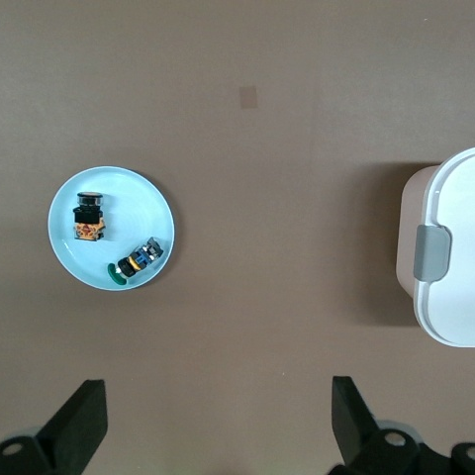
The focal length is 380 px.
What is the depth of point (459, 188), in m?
0.416
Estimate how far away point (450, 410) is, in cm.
64.3
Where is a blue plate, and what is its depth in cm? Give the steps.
Location: (70, 260)
Opposite edges: (47, 229), (174, 229)
Size in pixels = 174 - 47 = 127 px
Actual size ≈ 18.7 cm
Distance = focal length × actual size / size in pixels = 380 × 18.7 / 127 = 56.0 cm
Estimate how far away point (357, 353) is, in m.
0.621
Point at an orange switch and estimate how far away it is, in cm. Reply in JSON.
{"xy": [89, 220], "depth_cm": 54.7}
